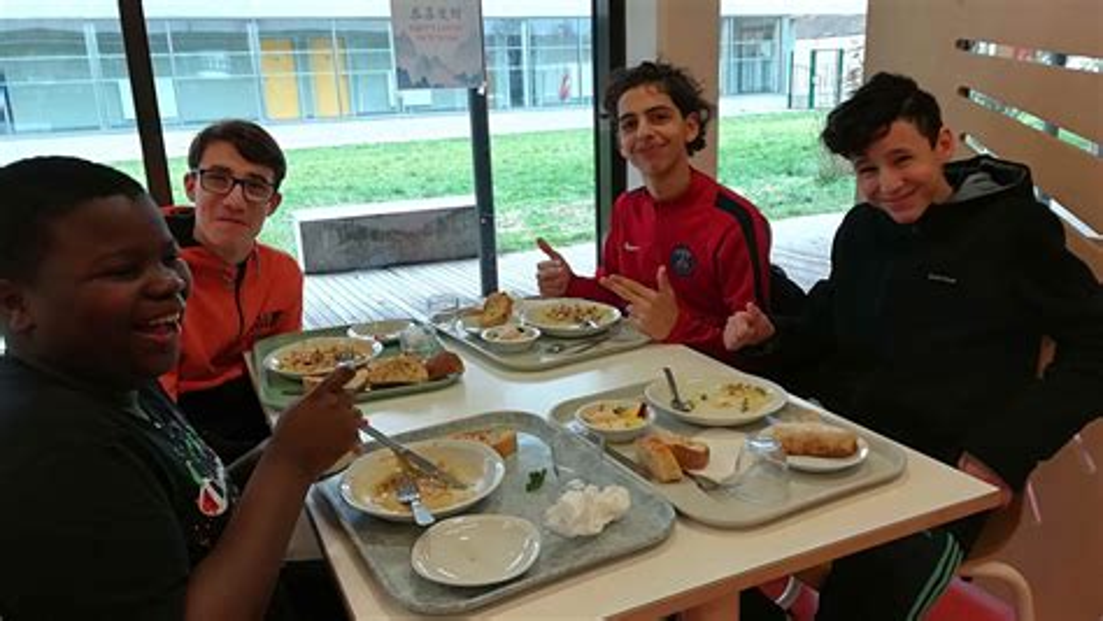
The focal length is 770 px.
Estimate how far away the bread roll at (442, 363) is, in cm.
155.6
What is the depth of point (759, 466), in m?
1.07
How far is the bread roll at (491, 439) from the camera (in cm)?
122.5
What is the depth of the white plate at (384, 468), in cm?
112.7
